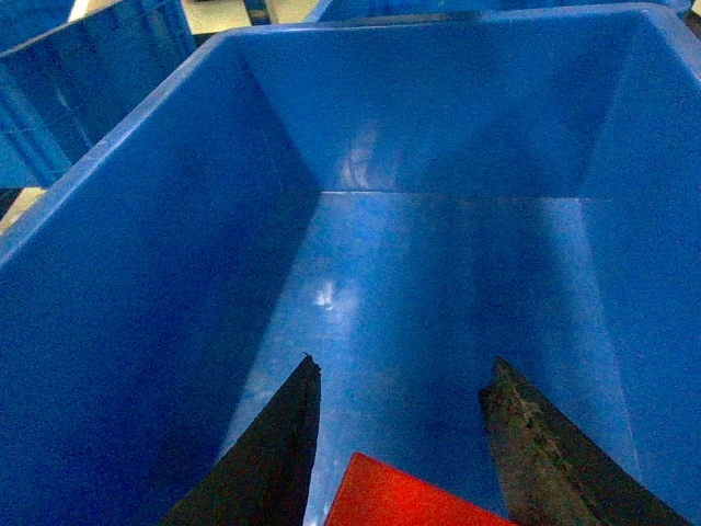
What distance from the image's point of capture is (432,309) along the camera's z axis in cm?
36.2

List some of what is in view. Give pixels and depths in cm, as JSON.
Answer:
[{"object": "red block", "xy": [412, 502], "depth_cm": 7.5}]

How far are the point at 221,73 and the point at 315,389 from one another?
0.347 meters

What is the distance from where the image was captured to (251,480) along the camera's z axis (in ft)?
0.211

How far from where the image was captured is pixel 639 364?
275 mm

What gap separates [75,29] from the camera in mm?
534

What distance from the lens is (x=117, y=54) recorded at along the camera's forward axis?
1.998ft

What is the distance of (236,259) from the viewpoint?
0.393 m

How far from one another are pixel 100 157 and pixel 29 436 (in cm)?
15.2

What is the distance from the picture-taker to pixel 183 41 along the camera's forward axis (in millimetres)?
770

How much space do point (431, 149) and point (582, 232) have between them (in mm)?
159

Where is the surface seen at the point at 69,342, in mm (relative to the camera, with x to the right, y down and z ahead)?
(-150, 37, 226)

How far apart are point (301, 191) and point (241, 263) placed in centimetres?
12.3

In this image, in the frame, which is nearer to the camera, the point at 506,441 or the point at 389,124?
the point at 506,441

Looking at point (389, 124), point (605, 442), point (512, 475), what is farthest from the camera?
point (389, 124)

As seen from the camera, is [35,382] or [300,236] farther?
[300,236]

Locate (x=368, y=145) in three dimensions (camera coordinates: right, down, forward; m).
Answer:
(0.009, -0.125, 0.432)

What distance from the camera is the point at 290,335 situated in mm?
359
